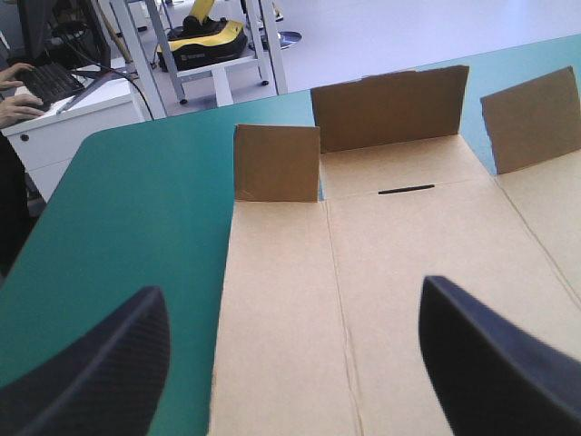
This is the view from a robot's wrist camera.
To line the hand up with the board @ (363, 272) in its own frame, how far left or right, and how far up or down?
Right: 2.7 inches, then down: 5.1 inches
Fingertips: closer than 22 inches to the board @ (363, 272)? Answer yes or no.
Yes
